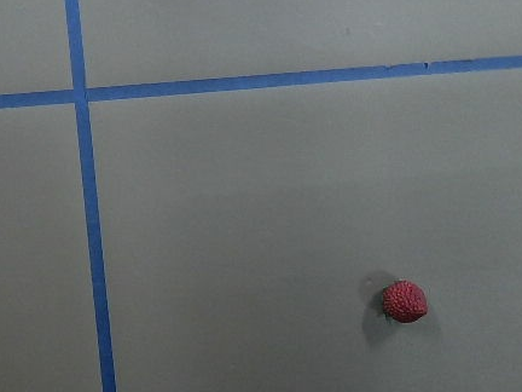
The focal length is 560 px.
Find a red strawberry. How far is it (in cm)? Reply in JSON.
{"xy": [405, 304], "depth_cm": 40.8}
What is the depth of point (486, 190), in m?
0.44
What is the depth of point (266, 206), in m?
0.43
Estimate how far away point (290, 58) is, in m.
0.43
